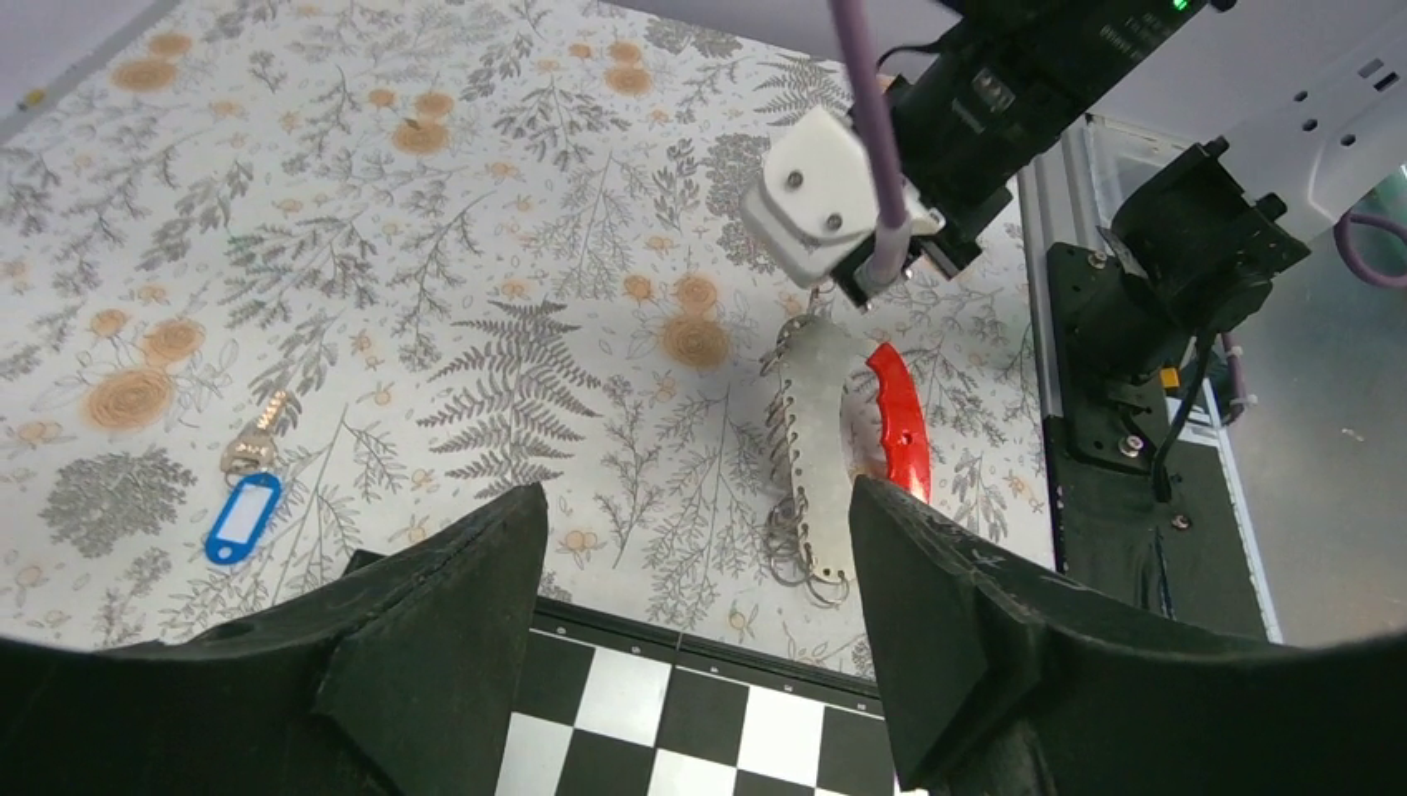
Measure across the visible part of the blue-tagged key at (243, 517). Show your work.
Real span ≈ 4.8 cm
Opposite edges: (219, 563), (268, 473)
Span in the image = √((268 − 219)² + (563 − 473)²) = 102 px
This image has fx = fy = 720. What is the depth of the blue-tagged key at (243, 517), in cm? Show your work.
Distance from the camera = focal length × real span / span in the image = 720 × 4.8 / 102 = 33.9 cm
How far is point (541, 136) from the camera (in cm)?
54.5
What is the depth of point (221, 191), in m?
0.466
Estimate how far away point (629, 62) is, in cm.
61.8
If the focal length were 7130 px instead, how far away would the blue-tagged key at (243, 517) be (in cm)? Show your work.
Distance from the camera = focal length × real span / span in the image = 7130 × 4.8 / 102 = 335.5 cm
